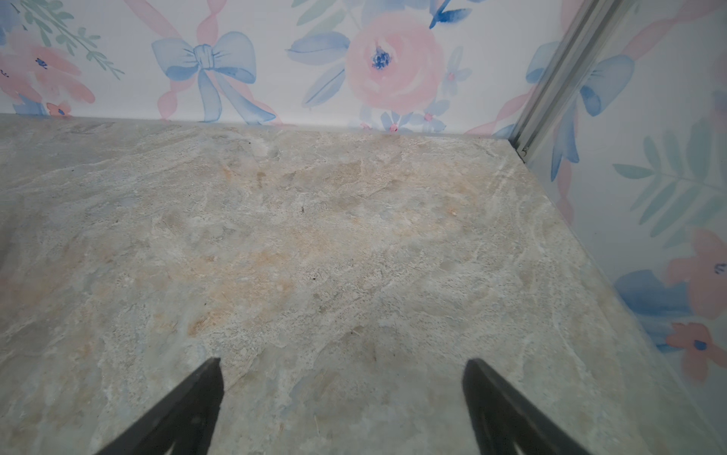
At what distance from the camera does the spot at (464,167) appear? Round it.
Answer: 36 cm
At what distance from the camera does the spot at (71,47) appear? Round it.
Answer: 36 cm
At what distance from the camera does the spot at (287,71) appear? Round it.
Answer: 38 cm
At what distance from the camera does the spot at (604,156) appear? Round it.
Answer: 32 cm
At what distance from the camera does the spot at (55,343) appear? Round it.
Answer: 20 cm
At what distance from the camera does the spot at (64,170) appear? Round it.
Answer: 32 cm
